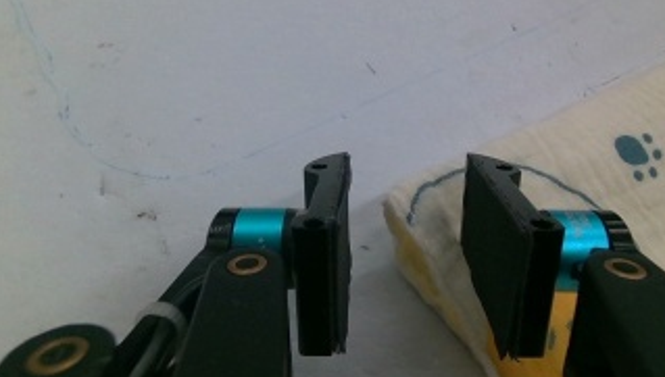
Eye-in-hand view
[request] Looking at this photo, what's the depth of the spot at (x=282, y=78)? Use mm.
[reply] 148 mm
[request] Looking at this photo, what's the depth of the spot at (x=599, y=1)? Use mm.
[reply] 187 mm
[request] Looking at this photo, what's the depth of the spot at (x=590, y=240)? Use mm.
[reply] 75 mm
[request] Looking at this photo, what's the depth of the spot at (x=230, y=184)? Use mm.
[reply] 126 mm
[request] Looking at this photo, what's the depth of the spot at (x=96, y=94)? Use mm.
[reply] 138 mm
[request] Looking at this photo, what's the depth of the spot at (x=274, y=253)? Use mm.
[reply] 73 mm
